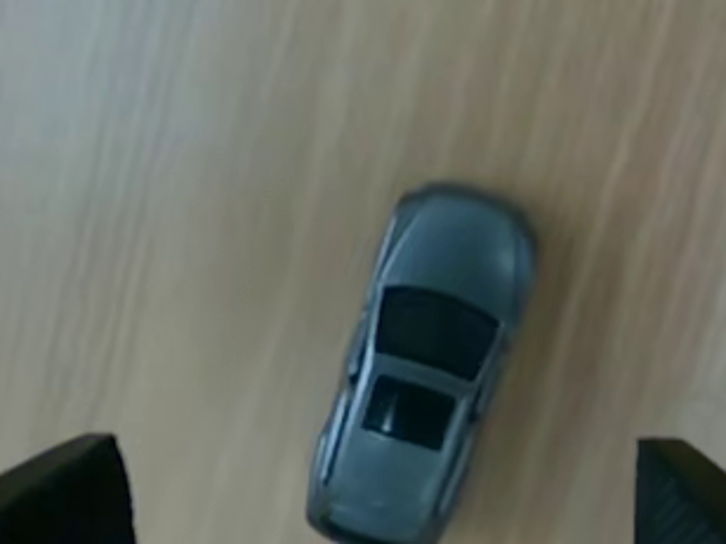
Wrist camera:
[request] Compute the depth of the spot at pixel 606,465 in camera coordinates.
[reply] About 17.5 cm
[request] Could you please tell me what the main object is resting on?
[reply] The toy car is resting on a light brown wood-grain surface.
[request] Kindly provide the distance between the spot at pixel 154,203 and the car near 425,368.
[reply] About 6.5 cm
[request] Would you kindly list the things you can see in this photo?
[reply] I can see a grey toy car, a wood-grain surface and two black gripper fingertips at the lower edges.
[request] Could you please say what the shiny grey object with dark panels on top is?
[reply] It is a toy car.
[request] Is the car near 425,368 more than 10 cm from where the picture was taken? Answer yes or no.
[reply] Yes
